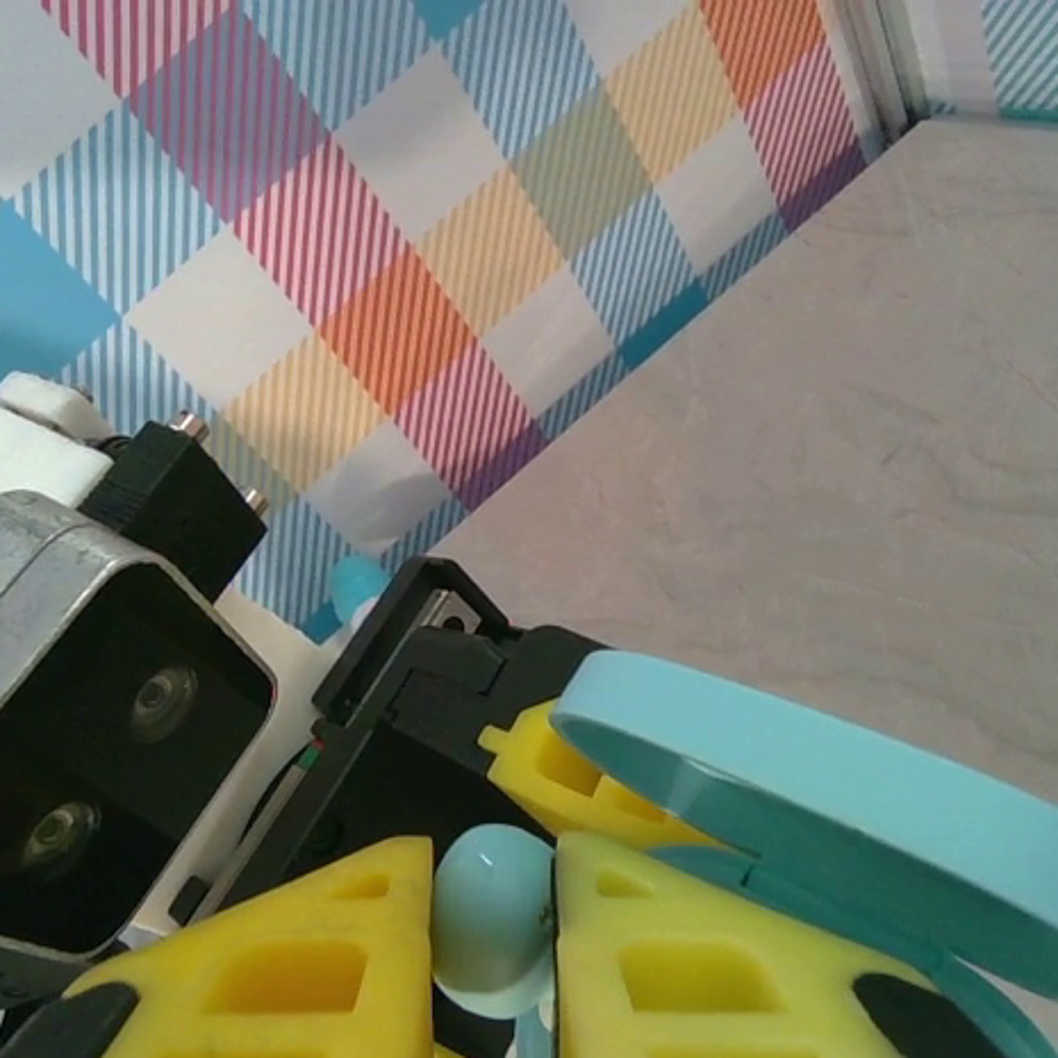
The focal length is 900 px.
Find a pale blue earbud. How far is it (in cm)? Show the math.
Location: (492, 931)
Opposite edges: (489, 1015), (496, 824)
Apparent span = sqrt((496 - 489)^2 + (1015 - 824)^2) = 191 px
True span: about 1.8 cm
Distance = focal length * true span / apparent span = 900 * 1.8 / 191 = 8.5 cm
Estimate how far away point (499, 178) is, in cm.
61.6
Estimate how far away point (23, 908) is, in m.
0.10
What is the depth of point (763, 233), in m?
0.73
